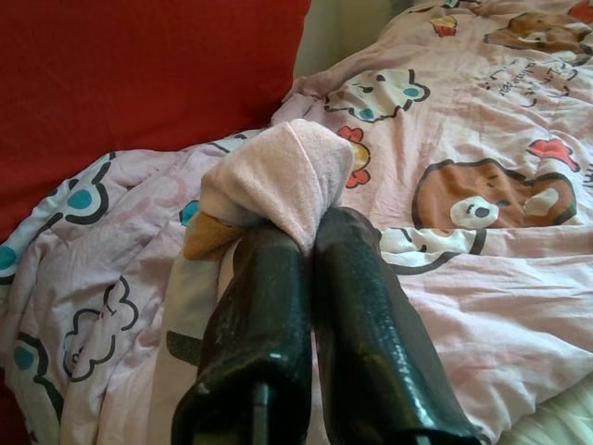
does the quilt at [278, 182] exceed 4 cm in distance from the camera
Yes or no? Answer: Yes
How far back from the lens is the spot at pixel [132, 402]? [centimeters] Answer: About 36.4 cm
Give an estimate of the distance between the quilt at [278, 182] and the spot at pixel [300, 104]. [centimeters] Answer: About 70.9 cm
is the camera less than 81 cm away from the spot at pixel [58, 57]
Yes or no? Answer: Yes
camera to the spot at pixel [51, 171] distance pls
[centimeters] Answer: About 45.3 cm
